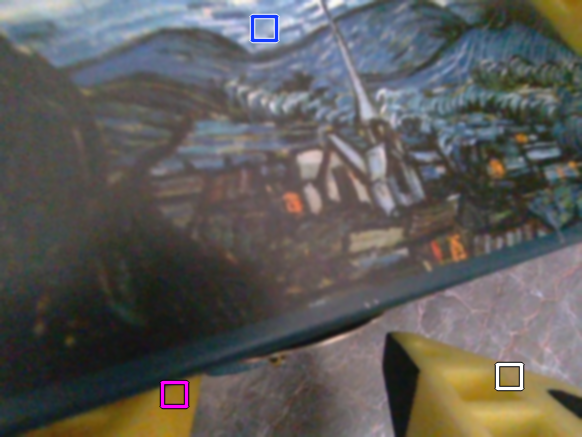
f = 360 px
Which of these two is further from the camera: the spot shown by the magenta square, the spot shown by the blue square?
The spot shown by the magenta square
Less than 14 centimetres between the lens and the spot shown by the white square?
Yes
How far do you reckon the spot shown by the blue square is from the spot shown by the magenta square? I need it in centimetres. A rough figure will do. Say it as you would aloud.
Seven centimetres
